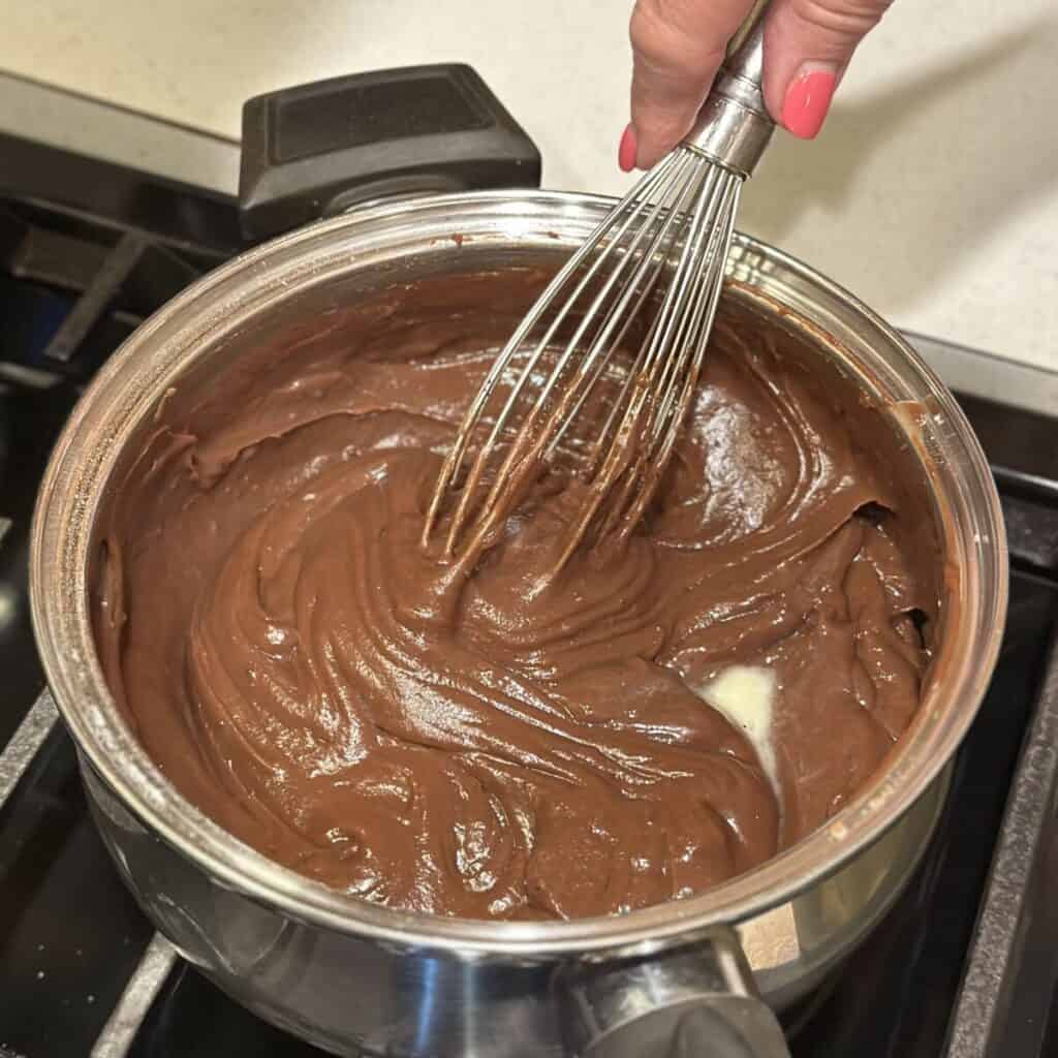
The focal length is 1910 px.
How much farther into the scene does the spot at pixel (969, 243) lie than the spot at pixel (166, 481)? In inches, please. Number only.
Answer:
3.2
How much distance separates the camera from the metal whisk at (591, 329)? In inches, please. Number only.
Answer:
17.8
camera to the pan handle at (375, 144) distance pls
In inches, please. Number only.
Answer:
16.6
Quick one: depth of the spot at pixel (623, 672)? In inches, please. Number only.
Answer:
16.9
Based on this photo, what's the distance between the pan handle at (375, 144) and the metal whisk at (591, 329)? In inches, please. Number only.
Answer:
2.7
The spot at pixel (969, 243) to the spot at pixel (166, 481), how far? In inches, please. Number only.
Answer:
8.7
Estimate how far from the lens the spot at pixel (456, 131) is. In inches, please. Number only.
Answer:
16.8
